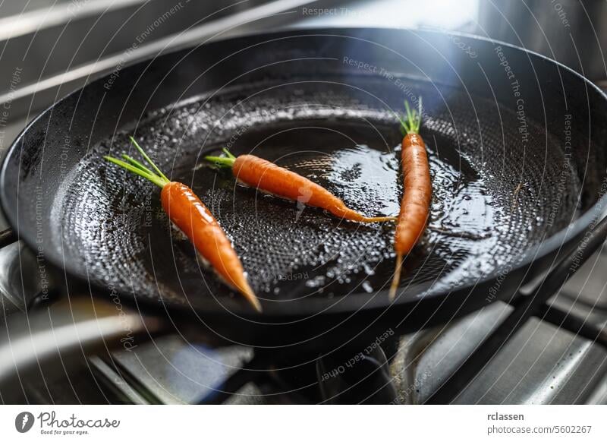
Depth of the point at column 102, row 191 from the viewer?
about 41.8 cm

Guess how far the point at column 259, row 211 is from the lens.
about 40.3 cm

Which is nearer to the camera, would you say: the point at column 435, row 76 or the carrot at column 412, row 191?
the carrot at column 412, row 191

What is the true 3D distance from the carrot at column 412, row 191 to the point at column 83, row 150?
about 16.7 cm

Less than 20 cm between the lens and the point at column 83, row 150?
no

